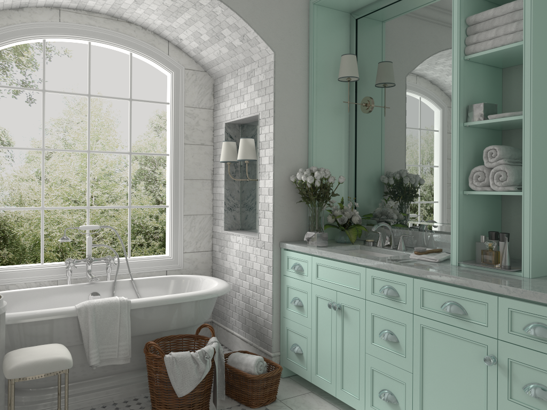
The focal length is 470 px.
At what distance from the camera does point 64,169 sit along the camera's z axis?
8.96m

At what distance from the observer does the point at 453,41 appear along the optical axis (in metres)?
2.90

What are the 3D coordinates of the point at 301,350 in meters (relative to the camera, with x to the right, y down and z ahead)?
(0.22, 1.31, 3.75)

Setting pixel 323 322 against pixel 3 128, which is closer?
pixel 323 322

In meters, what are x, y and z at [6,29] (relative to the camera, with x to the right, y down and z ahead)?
(-2.26, -1.32, 4.01)

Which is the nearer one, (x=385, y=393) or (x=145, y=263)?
(x=385, y=393)

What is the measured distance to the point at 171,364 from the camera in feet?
10.2

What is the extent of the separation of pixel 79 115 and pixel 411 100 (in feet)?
23.7

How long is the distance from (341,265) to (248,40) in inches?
81.2

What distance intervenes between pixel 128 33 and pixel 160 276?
234 centimetres

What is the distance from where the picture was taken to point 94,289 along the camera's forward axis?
162 inches

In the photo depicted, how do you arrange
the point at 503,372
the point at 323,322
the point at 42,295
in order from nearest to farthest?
the point at 503,372 → the point at 323,322 → the point at 42,295

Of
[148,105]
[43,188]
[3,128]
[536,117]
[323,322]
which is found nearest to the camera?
[536,117]

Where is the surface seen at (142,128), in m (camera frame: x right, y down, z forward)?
(-2.69, -1.16, 9.74)

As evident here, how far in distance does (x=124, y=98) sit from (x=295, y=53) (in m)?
1.71

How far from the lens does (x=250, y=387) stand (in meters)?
3.41

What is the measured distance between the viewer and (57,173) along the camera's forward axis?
8.90 meters

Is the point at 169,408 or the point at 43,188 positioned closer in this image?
the point at 169,408

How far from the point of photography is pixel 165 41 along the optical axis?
4744 millimetres

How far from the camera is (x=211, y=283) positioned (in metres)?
4.31

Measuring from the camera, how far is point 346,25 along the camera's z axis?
4.33 metres

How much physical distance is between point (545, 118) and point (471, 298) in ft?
3.43

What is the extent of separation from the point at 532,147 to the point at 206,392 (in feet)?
8.49
